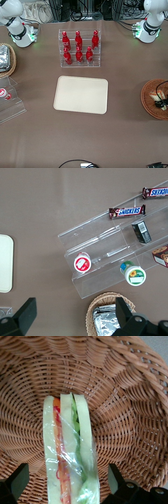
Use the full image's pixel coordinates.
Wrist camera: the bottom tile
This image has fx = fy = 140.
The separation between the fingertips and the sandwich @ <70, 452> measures 3.7 cm.
